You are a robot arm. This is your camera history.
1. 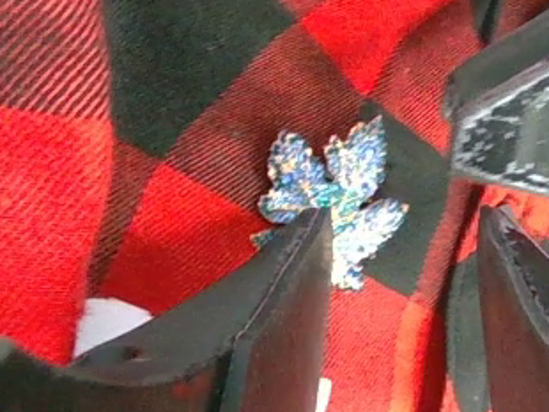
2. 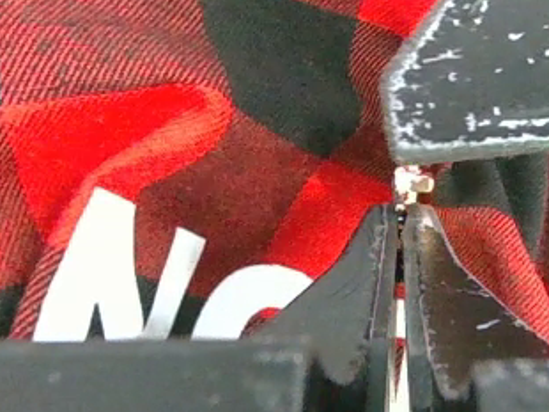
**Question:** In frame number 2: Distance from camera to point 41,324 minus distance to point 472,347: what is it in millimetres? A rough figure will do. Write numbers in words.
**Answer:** forty-four millimetres

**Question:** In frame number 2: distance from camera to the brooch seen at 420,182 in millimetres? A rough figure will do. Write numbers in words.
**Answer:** one hundred thirty-nine millimetres

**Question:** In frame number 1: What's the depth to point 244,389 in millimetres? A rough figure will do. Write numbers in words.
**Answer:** seventy-five millimetres

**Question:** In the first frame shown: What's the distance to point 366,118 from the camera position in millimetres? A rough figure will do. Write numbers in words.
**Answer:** one hundred sixty-four millimetres

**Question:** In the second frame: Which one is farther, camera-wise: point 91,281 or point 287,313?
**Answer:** point 91,281

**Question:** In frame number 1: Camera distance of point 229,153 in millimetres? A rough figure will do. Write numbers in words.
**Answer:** one hundred forty-six millimetres

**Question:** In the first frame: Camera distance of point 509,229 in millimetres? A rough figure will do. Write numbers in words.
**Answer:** one hundred twenty-two millimetres

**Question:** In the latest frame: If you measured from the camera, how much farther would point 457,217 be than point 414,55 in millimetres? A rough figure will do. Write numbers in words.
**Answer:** seventy-six millimetres

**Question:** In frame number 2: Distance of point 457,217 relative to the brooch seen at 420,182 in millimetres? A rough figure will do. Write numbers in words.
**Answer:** twenty-five millimetres

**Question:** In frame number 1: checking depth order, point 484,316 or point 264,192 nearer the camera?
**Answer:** point 484,316

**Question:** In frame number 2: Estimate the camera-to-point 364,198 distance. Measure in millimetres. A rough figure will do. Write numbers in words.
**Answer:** one hundred sixty-three millimetres

